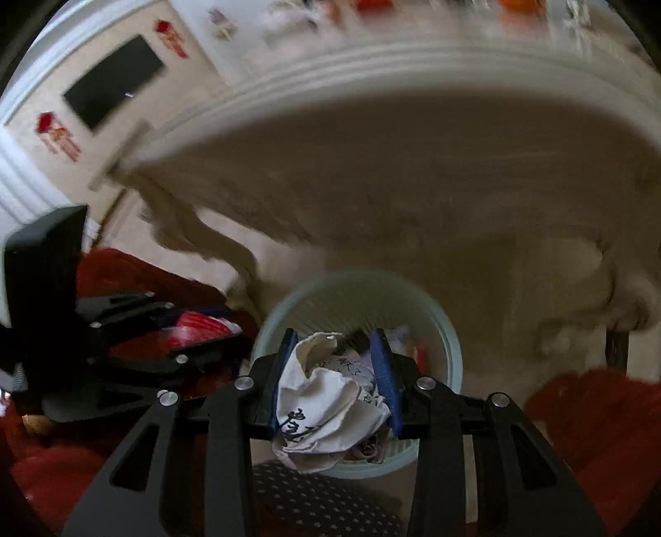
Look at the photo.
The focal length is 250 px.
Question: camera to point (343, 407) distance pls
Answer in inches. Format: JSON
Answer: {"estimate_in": 2.8}

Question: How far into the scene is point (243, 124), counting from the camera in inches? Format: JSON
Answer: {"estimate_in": 4.0}

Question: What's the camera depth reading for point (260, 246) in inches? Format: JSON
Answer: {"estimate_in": 29.1}

